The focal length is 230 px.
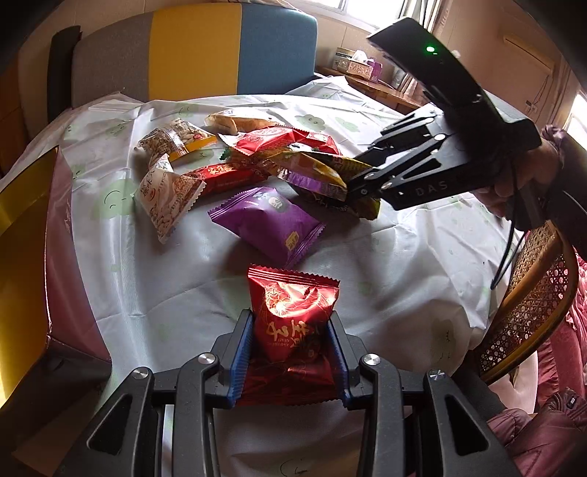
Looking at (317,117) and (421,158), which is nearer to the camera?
(421,158)

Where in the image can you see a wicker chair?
(525, 305)

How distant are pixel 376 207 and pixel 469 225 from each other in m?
0.207

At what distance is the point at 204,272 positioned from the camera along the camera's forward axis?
5.34 inches

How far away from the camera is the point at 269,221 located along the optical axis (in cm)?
13.3

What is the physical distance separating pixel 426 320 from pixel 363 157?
147 millimetres

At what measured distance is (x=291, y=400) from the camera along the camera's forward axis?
9.1 cm

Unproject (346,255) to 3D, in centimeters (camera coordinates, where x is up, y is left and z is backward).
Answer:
(0.0, -4.4, -16.6)

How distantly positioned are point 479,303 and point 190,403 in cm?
25.7

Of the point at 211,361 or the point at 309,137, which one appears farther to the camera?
the point at 309,137

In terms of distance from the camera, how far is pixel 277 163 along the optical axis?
0.161 metres

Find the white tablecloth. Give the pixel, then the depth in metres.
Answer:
(404, 264), 0.170 metres

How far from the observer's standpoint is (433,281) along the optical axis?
0.518 ft

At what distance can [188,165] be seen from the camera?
0.199m

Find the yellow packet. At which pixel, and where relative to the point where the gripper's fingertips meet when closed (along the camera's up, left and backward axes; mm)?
[330,173], offset (96, -32, -27)

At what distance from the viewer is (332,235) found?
0.575 ft

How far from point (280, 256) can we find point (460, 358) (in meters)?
0.178

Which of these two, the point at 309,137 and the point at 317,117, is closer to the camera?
the point at 309,137

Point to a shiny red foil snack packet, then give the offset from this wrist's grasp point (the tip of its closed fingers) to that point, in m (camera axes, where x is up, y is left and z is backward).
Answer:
(294, 305), offset (0.011, -0.003, 0.023)

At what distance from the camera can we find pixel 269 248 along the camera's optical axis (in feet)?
0.450

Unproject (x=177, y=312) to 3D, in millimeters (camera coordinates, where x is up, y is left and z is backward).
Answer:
(-33, 64, -117)
